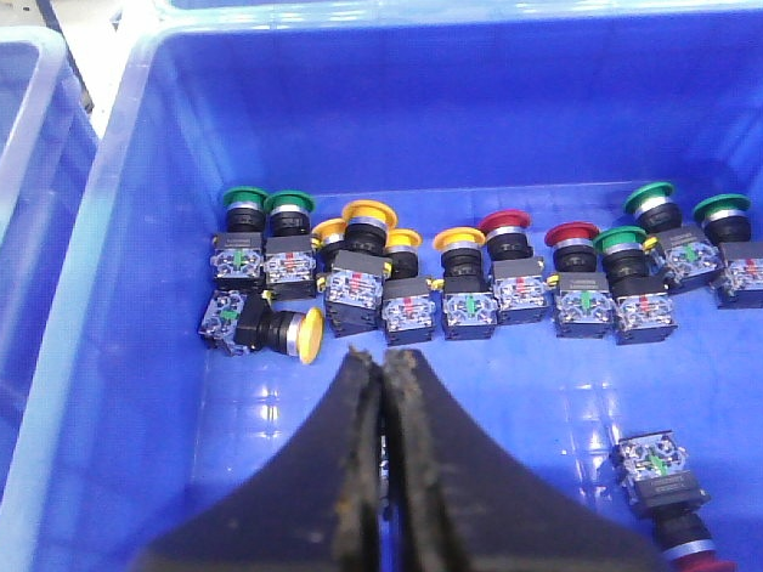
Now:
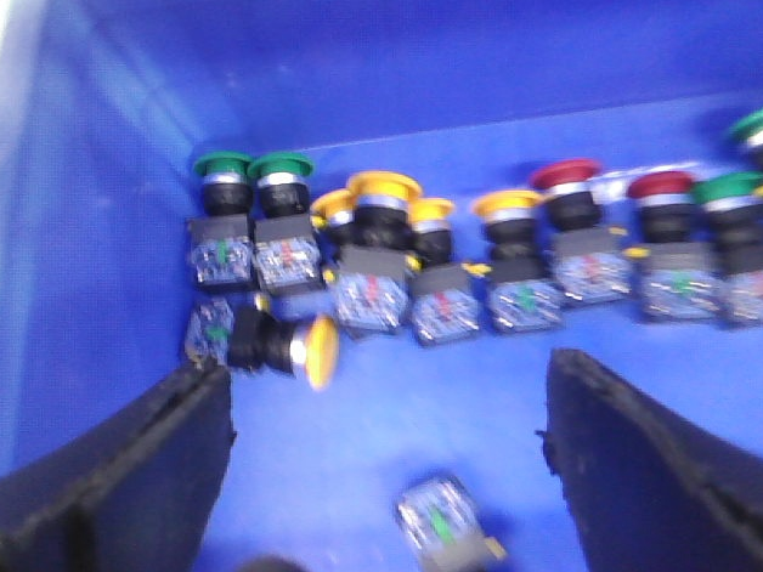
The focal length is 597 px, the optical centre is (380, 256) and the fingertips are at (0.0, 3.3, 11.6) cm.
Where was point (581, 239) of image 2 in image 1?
[514, 265]
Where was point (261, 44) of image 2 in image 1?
[291, 104]
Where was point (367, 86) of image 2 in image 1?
[363, 146]
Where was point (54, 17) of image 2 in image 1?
[156, 65]
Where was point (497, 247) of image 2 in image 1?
[451, 268]
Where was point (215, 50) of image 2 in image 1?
[258, 106]
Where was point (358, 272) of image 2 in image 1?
[347, 268]
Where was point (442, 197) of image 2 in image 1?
[412, 230]
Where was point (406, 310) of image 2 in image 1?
[380, 306]
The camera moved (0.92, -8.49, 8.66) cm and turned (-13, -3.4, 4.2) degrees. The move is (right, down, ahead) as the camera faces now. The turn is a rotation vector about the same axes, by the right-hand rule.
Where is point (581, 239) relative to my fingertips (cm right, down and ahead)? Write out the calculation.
Same point in image 1: (514, 265)
Lens distortion: small
Without the rotation = (514, 265) rotated by (13, 3.4, -4.2) degrees = (551, 115)
Disparity in y = 115 − 239 = -124 px
Pixels from centre = 115 − 256 = -141 px
Depth = (focal length × move down − pixels from centre × move ahead) ÷ disparity = (597 × (-8.49) − (-141) × 8.66) ÷ (-124) = (-5068.53 − (-1221.06)) ÷ (-124) = -3847.47 ÷ (-124) = 31.0 cm
Right of the camera = (x − centre x) × depth ÷ focal length = (581 − 380) × 31.0 ÷ 597 = 10.4 cm
Down from the camera = (y − centre y) × depth ÷ focal length = (239 − 256) × 31.0 ÷ 597 = -0.9 cm
Offset = (right, down, depth) − fingertips = (10.4, -0.9, 31.0) − (0.0, 3.3, 11.6) = (10.4, -4.2, 19.4) cm
Would closing now pinch that exact spot? no
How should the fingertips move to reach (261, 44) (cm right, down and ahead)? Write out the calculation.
Same point in image 1: (291, 104)
Lens distortion: small
Without the rotation = (291, 104) rotated by (13, 3.4, -4.2) degrees = (304, -43)
Disparity in y = -43 − 44 = -87 px
Pixels from centre = -43 − 256 = -299 px
Depth = (focal length × move down − pixels from centre × move ahead) ÷ disparity = (597 × (-8.49) − (-299) × 8.66) ÷ (-87) = (-5068.53 − (-2589.34)) ÷ (-87) = -2479.19 ÷ (-87) = 28.5 cm
Right of the camera = (x − centre x) × depth ÷ focal length = (261 − 380) × 28.5 ÷ 597 = -5.7 cm
Down from the camera = (y − centre y) × depth ÷ focal length = (44 − 256) × 28.5 ÷ 597 = -10.1 cm
Offset = (right, down, depth) − fingertips = (-5.7, -10.1, 28.5) − (0.0, 3.3, 11.6) = (-5.7, -13.4, 16.9) cm
Would closing now pinch that exact spot? no
